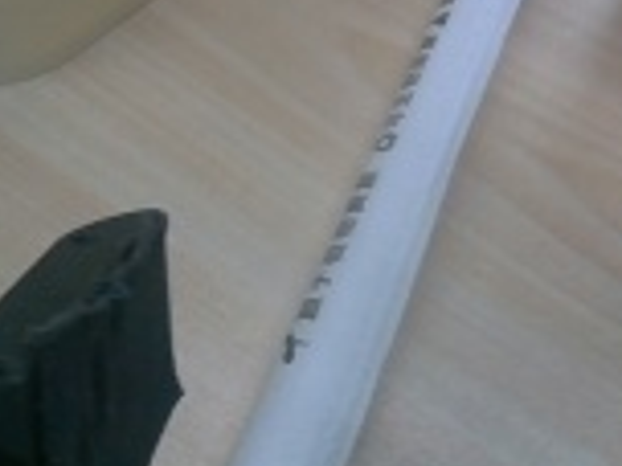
1. Based on this photo, what's the distance between the wrapped straw seen at (403, 181) and pixel (595, 374) (cm)? Round it. Say it as you would aloud.
five centimetres
2. Could you tell me how far apart pixel (497, 263) and pixel (243, 230) really are (cm)? Round it. Say it as you would aloud.
five centimetres
3. please estimate depth for the wrapped straw seen at (403, 181)
Measure in cm. Round it. Say it as you would aloud.
seventeen centimetres
